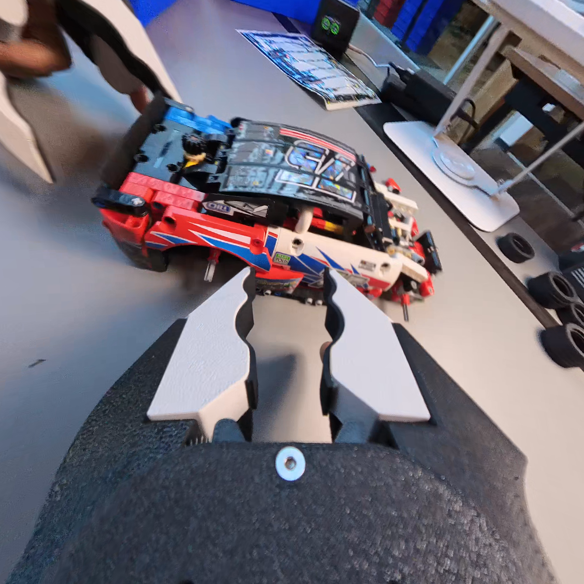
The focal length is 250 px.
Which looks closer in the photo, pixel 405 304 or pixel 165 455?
pixel 165 455

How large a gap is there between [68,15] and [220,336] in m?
0.244

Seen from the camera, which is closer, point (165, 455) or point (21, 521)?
point (165, 455)

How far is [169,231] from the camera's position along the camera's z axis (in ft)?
0.436

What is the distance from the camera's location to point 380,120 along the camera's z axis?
39.2cm

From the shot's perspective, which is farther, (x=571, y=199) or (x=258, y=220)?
(x=571, y=199)

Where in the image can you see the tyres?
(565, 319)

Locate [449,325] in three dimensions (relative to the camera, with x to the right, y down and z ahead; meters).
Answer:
(0.145, 0.031, 0.225)

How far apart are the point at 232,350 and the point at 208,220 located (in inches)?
3.27

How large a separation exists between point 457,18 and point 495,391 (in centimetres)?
630.4

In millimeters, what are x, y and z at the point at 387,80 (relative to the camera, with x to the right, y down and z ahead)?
(168, -372, 431)

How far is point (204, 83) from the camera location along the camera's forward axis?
28.0 centimetres

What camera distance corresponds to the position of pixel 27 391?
0.115m

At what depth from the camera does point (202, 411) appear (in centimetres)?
6.3

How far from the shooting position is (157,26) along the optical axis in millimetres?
303

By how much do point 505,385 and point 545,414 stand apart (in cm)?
4.2

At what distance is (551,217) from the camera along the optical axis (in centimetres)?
230.0

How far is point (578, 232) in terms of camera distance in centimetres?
235.1
